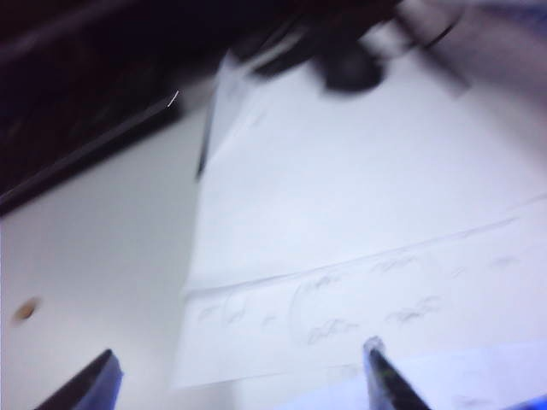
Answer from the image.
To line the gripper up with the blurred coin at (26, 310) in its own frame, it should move 204 millimetres left and 163 millimetres down.
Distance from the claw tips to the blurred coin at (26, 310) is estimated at 308 millimetres.
